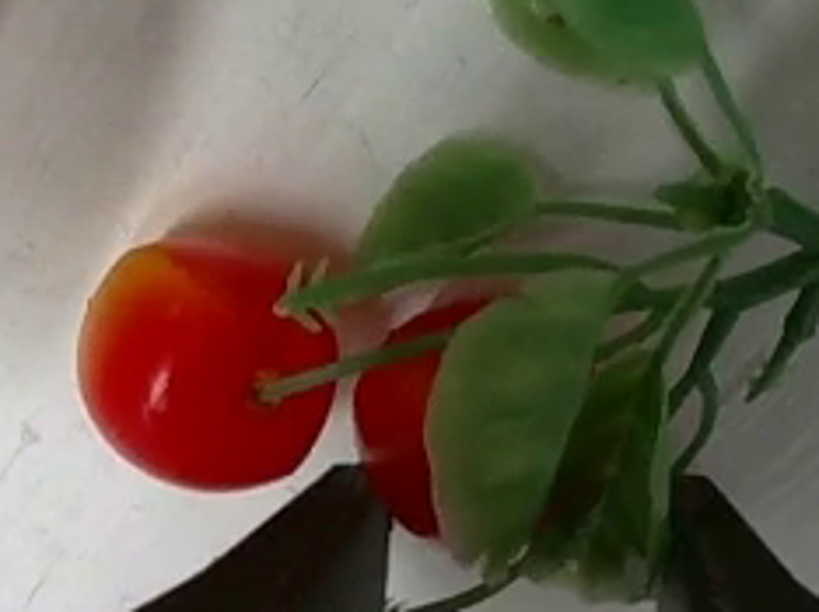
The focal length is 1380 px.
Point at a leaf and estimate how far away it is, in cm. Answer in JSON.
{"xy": [509, 389], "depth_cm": 12.0}
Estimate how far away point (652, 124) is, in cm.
12.4
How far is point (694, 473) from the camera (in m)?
0.14
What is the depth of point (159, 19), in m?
0.12
